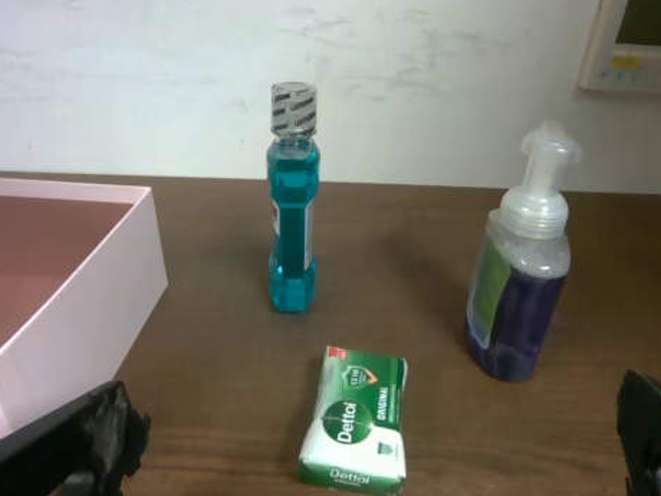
> If the image is turned a quarter turn clockwise, does the bottle near column 525, row 260 end up higher or lower than the green soap pack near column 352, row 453?
lower
> After applying np.flipud to the image, which would appear higher, the green soap pack or the bottle near column 525, row 260?
the green soap pack
> In a coordinate system for this image where y increases upward, would the green soap pack get a higher y value than the bottle near column 525, row 260?
no
> Seen from the camera, does reaching the green soap pack from its right put the hand between the bottle near column 525, row 260 and the green soap pack?
yes
